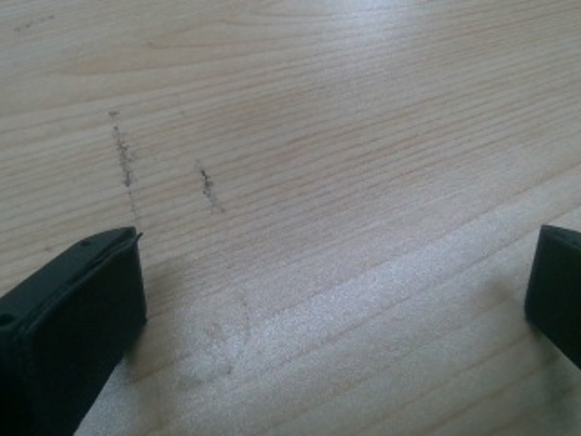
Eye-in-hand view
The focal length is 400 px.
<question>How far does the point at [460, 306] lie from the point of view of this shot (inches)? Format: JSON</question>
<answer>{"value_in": 3.8}</answer>
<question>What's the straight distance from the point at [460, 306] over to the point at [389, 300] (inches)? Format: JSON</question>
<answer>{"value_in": 0.7}</answer>
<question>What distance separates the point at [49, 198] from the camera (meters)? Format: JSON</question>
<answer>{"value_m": 0.112}</answer>
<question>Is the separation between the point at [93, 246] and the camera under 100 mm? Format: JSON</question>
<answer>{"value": true}</answer>
